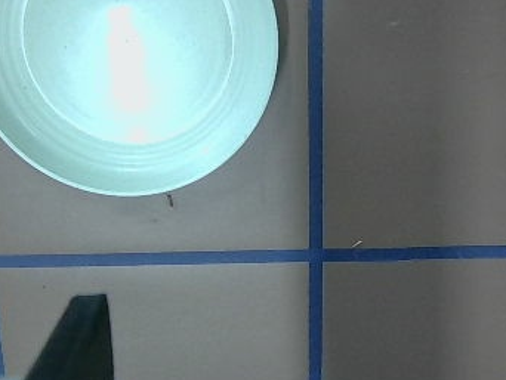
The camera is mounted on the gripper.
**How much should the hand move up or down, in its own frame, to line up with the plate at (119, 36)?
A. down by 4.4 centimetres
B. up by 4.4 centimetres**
B. up by 4.4 centimetres

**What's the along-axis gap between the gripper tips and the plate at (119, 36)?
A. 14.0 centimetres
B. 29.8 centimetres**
B. 29.8 centimetres

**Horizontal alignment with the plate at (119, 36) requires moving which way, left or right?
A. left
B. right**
A. left

